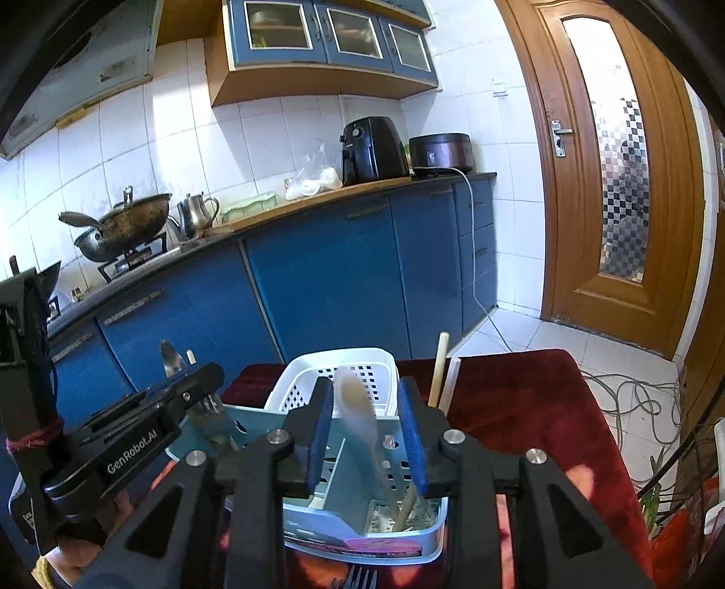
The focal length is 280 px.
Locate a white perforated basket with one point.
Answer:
(340, 367)

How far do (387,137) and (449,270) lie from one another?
0.607m

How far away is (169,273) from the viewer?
1.548 feet

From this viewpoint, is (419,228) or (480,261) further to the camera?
(480,261)

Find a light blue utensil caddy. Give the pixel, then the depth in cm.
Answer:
(385,524), 19.4 cm

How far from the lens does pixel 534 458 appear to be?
6.4 cm

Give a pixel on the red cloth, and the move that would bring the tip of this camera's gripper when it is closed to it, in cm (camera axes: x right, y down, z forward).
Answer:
(521,399), offset (19.6, 6.9, 16.6)

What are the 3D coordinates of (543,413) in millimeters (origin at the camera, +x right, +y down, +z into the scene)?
(213, 117, 265)

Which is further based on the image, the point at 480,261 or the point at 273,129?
the point at 480,261

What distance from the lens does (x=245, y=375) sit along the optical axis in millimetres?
470

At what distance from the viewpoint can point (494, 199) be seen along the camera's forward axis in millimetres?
1246

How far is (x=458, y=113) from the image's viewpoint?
1.122 metres

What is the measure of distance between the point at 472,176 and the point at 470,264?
0.412 m

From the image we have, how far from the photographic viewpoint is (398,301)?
944 millimetres

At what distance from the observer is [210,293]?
0.545 m

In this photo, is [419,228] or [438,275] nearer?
[419,228]

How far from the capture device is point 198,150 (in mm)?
792

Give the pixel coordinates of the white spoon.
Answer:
[358,422]

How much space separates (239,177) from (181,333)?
0.729m

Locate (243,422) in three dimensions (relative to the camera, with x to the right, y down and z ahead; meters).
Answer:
(-0.092, 0.082, 0.189)

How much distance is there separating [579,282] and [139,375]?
1711mm
